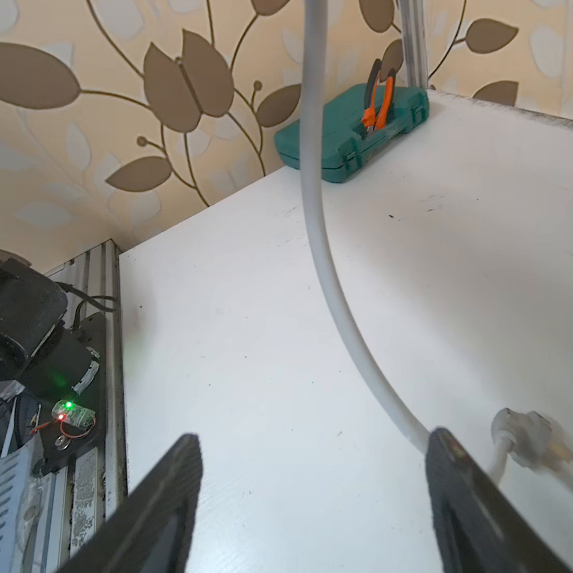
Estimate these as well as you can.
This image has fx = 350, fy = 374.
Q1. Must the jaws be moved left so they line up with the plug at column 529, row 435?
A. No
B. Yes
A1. A

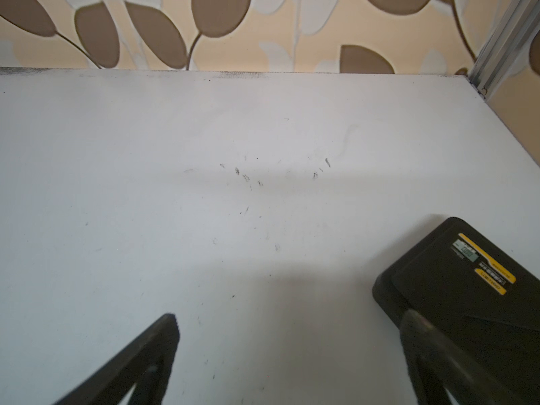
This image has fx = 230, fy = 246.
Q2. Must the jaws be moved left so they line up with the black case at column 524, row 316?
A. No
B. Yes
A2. A

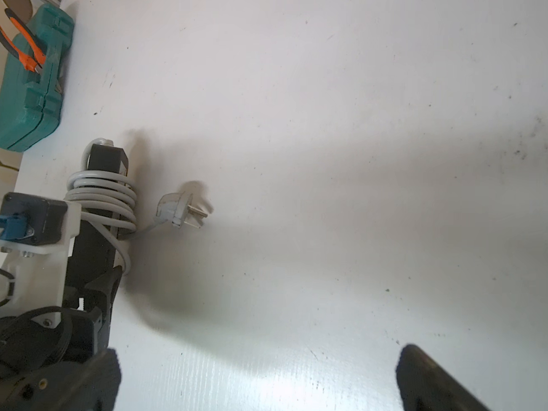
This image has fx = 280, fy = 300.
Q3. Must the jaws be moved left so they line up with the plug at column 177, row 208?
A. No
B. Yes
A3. B

